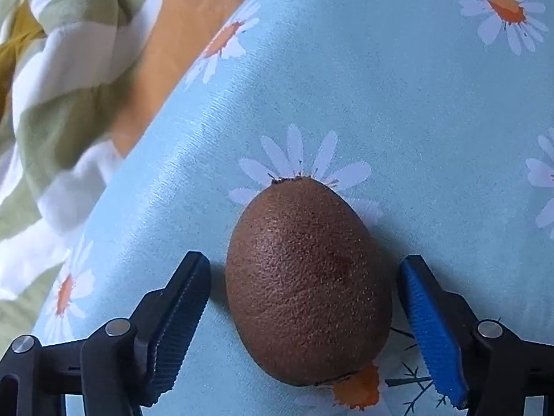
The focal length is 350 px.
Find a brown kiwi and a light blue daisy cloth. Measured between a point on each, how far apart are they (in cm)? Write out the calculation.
Brown kiwi: at (306, 276), depth ≈ 9.1 cm
Light blue daisy cloth: at (524, 104), depth ≈ 14.0 cm
Gap across the image ≈ 11.9 cm
Depth gap = 14.0 − 9.1 = 4.9 cm
Straight-line distance = √(gap across the image² + depth gap²) = √(11.9² + 4.9²) = 12.9 cm
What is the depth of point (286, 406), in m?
0.113
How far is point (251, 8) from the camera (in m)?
0.166
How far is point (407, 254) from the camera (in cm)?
12.6
